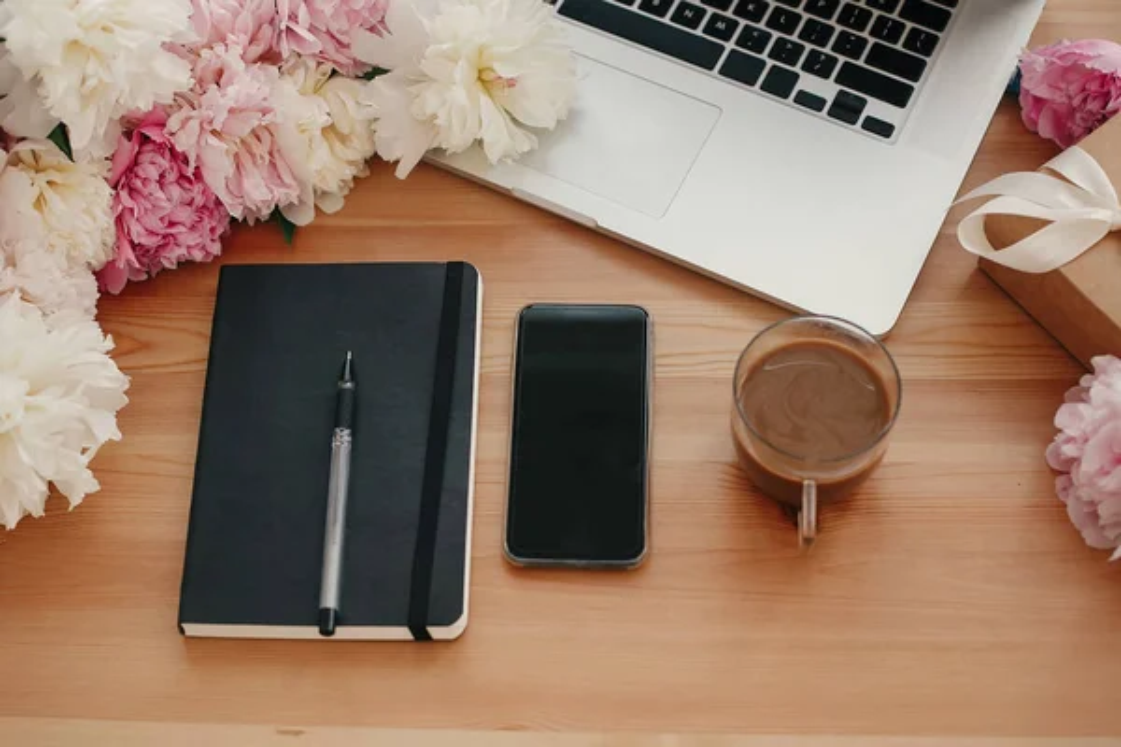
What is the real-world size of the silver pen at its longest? around 14.4 centimetres
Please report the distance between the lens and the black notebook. It's 98.7 centimetres away.
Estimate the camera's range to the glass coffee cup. 93.4 centimetres, roughly.
